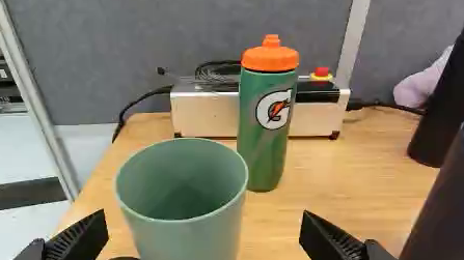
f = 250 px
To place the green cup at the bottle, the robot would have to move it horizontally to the right in the image.
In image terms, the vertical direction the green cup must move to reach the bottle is up.
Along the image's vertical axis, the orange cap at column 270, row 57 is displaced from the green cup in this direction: up.
